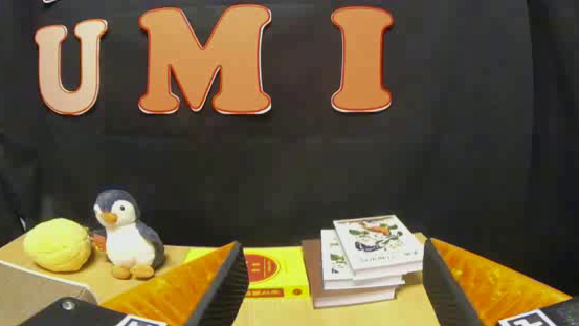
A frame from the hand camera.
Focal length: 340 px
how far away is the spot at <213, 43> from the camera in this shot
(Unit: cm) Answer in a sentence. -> Looking through the camera, the spot at <213, 43> is about 81.3 centimeters away.
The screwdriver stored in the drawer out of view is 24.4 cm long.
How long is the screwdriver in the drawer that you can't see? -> 24.4 cm
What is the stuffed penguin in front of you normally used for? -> It is a soft toy for playing with or cuddling.
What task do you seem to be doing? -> You seem to be getting ready to pick up or arrange items on the table, though the exact task isn't clear.
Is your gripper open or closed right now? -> It is open.
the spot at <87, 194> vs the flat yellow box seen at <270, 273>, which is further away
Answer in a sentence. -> Of the spot at <87, 194> and the flat yellow box seen at <270, 273>, the one sitting further away is the spot at <87, 194>.
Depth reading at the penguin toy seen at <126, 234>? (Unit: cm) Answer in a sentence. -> The camera's distance to the penguin toy seen at <126, 234> comes out to 65.3 centimeters.
